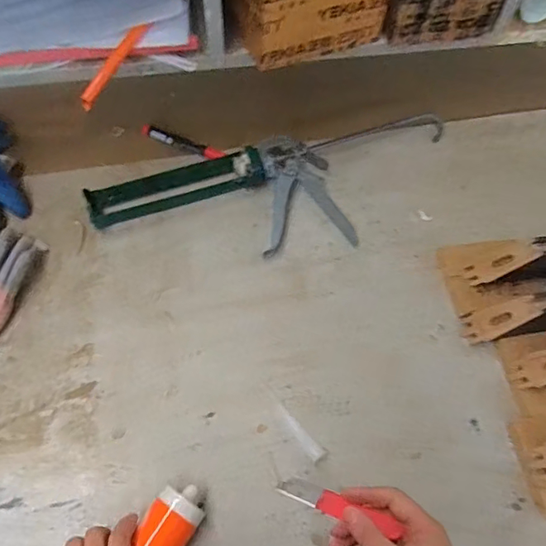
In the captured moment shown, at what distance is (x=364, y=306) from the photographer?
2.036ft

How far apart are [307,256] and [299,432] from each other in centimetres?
22.5

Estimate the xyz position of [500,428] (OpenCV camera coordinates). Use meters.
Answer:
(0.253, 0.172, 0.547)

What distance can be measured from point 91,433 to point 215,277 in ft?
0.75

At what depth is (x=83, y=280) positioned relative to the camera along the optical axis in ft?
2.06

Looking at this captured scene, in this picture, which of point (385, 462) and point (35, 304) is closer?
point (385, 462)

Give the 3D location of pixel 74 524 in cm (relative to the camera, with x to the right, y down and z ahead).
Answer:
(-20.0, 25.4, 49.8)

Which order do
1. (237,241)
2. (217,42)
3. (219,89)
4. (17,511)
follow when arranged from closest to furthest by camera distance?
(17,511) < (217,42) < (237,241) < (219,89)

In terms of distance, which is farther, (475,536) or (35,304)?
(35,304)

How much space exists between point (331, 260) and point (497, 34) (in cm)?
35.9

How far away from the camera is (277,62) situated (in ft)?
1.91

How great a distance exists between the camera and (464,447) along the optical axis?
1.783 ft

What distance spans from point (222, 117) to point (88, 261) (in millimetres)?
336

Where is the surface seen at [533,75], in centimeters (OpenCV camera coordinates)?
(45.7, -34.7, 86.6)

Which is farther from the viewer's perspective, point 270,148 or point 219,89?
point 219,89

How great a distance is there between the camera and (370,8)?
569 mm

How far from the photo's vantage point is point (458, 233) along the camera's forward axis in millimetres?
666

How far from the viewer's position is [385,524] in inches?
15.91

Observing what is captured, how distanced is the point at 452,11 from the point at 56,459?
68.2cm

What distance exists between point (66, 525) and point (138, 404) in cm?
13.4

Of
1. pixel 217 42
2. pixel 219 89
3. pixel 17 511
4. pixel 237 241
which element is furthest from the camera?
pixel 219 89

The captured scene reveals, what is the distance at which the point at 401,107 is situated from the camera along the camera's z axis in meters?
0.85

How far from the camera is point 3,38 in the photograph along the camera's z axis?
571 millimetres
